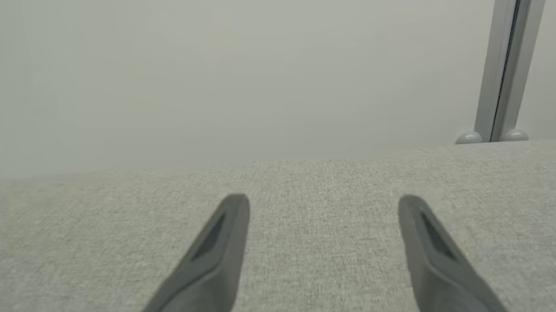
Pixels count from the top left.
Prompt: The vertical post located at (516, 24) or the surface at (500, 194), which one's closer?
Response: The surface at (500, 194).

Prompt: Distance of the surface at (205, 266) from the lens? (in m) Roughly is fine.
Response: 0.08 m.

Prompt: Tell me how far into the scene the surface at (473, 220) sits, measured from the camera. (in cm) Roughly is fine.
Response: 18 cm.

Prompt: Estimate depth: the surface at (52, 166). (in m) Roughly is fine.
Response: 0.62 m.

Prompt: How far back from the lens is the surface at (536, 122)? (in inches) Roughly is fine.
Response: 21 in.

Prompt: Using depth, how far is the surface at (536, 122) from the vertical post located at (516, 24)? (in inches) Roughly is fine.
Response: 6 in.

